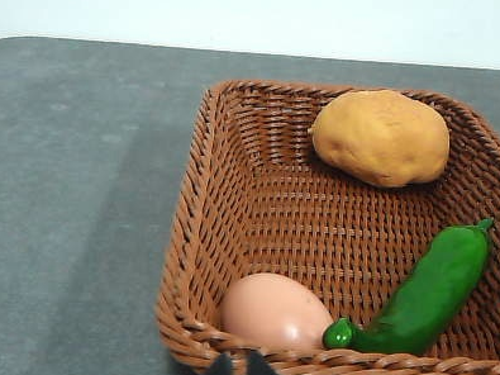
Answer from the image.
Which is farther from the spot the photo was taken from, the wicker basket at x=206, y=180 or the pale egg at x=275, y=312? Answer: wicker basket
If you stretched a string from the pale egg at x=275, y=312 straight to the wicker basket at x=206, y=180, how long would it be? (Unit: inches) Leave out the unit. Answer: 3.7
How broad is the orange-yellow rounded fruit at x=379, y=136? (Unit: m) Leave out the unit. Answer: 0.064
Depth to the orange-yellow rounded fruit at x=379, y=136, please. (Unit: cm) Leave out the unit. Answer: 37.5
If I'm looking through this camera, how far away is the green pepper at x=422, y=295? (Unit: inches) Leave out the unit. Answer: 10.7
